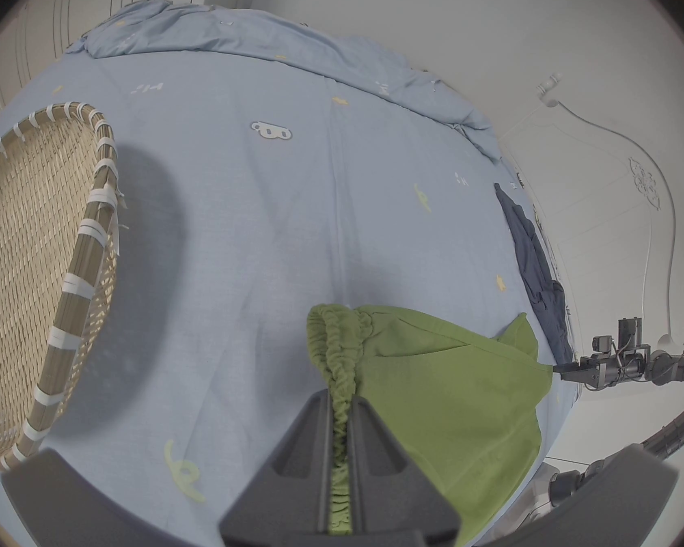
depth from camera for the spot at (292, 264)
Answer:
18 cm
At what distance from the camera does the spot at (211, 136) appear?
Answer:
19 cm
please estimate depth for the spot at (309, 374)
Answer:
15 cm
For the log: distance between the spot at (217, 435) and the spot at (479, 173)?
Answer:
74 cm
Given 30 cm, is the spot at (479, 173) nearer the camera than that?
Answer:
No
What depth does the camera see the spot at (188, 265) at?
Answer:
14 cm
